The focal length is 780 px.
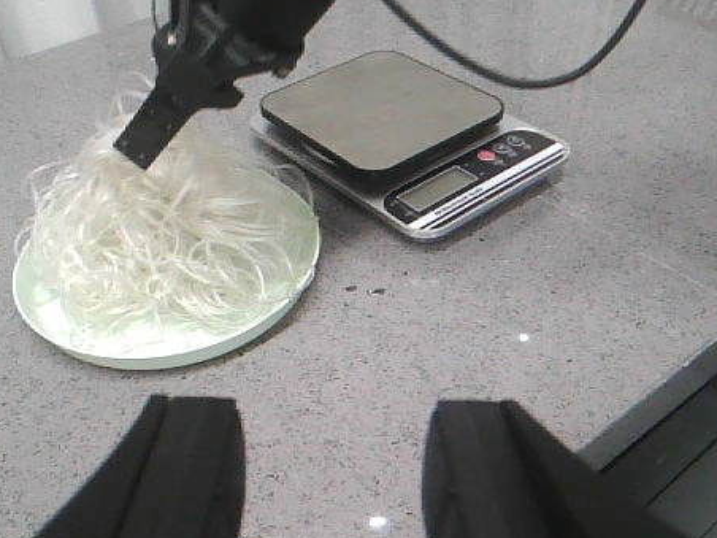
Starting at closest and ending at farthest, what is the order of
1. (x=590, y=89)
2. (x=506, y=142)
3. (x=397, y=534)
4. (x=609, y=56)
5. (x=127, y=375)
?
(x=397, y=534), (x=127, y=375), (x=506, y=142), (x=590, y=89), (x=609, y=56)

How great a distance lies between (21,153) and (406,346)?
37.0 cm

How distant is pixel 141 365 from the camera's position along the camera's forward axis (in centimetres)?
41.0

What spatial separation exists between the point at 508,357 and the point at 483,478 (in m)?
0.328

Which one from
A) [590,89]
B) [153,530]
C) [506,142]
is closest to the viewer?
[153,530]

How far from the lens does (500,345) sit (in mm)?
426

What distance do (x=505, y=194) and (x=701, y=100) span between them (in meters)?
0.225

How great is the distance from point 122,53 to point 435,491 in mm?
726

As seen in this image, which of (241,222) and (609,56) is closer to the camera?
(241,222)

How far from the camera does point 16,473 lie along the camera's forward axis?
0.375 m

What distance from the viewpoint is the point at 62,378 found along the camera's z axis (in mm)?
421

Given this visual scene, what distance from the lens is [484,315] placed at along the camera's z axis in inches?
17.51

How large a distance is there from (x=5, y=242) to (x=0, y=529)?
0.754ft

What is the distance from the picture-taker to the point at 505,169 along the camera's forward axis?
52.0 centimetres

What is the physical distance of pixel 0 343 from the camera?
1.459 ft

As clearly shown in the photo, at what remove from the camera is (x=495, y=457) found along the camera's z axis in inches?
3.99

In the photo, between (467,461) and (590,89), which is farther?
(590,89)

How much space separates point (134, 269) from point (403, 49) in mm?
395

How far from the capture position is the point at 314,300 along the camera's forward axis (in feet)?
1.509

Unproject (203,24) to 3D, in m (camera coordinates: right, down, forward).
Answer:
(-0.067, -0.106, 0.338)

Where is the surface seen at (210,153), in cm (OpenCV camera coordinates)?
(-8.8, -6.8, 45.7)

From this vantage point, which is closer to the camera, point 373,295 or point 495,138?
point 373,295

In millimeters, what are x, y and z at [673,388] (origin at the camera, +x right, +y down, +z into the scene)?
(164, 62, 412)
